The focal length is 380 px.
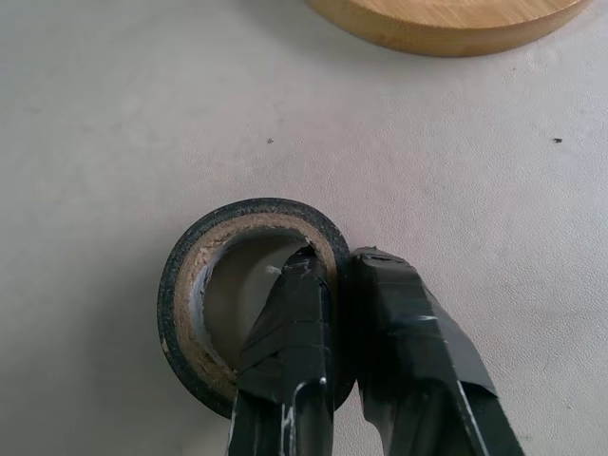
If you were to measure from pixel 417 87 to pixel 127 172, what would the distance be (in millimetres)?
96

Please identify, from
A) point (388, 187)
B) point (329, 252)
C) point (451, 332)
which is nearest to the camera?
point (451, 332)

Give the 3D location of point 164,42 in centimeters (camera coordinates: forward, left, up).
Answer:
(12.7, 4.6, 6.4)

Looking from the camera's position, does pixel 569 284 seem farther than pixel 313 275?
Yes

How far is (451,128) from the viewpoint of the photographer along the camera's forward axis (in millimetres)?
117

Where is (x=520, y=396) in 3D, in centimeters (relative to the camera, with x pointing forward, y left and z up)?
(9.7, -5.8, -4.4)

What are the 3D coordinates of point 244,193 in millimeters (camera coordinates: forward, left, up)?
(112, 16, 10)

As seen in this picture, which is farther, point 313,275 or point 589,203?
point 589,203

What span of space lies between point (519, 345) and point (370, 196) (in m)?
0.058

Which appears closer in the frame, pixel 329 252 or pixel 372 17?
pixel 329 252

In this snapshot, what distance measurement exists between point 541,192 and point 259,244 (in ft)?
0.280

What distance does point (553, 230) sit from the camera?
0.108 metres

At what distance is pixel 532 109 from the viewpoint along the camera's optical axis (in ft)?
0.389

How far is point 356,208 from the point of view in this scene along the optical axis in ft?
0.364

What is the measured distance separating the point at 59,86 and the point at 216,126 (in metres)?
0.056

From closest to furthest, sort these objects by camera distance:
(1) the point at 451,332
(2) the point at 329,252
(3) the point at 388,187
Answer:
(1) the point at 451,332 < (2) the point at 329,252 < (3) the point at 388,187

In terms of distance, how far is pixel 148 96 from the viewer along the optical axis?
0.403 ft

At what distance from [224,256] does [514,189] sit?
88 mm

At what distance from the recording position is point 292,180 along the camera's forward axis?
113 millimetres

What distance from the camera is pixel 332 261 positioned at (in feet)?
0.298

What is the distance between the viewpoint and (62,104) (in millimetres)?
123

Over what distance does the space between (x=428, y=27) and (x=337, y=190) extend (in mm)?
58

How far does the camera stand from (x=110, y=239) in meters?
0.111
